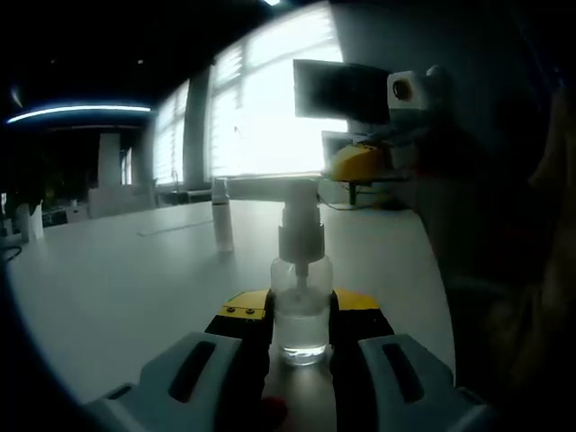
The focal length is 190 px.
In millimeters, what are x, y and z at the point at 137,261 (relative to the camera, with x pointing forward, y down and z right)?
(232, 89, -261)

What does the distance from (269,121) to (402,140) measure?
1622 mm

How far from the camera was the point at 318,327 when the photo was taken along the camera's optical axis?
8.9 centimetres

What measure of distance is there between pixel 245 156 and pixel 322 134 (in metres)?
1.090

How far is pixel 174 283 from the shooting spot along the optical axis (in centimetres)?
18.9

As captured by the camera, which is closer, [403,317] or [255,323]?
[255,323]

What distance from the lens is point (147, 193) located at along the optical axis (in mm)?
903

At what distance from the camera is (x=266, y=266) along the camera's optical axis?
251 millimetres

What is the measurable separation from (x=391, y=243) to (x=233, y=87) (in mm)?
2267

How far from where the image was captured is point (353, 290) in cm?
18.1

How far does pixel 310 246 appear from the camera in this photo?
0.085 m

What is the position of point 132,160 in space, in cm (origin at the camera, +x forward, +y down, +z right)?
(384.9, -132.7, -451.4)

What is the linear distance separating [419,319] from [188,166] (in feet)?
9.494

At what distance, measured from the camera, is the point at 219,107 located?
198.1 centimetres

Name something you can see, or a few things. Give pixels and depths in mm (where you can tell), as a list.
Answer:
- slim white spray bottle (223,214): 285 mm
- white counter (126,279)
- small clear plastic pump bottle (301,310)

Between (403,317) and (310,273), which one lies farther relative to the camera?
(403,317)

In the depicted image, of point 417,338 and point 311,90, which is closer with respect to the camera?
point 417,338

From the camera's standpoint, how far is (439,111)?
0.143m
